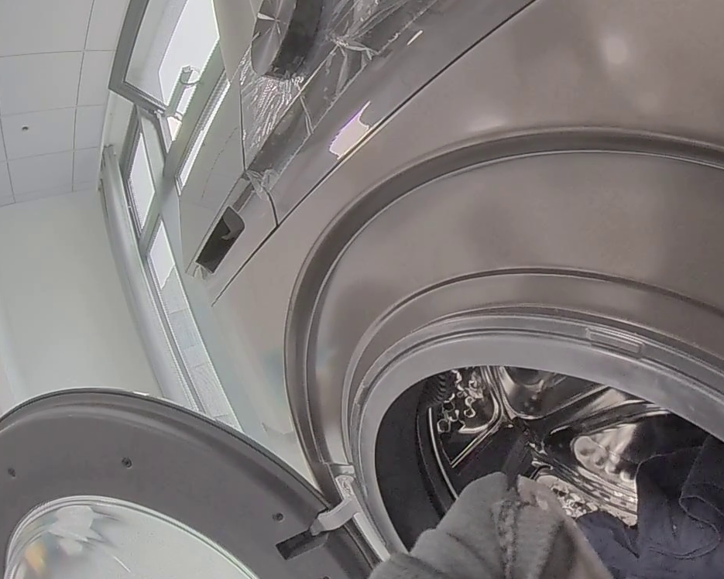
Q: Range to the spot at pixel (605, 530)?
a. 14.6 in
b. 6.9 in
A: a. 14.6 in
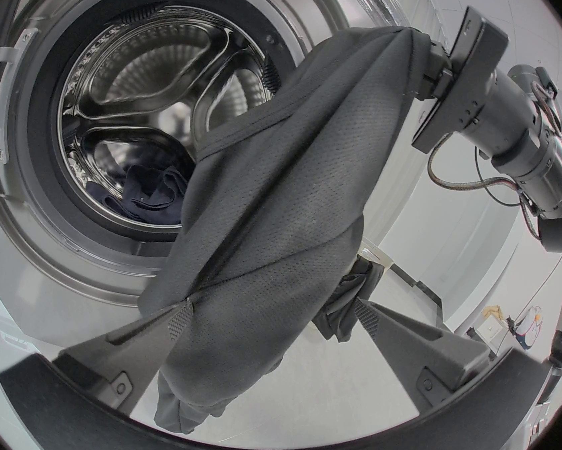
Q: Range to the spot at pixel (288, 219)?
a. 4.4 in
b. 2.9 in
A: b. 2.9 in
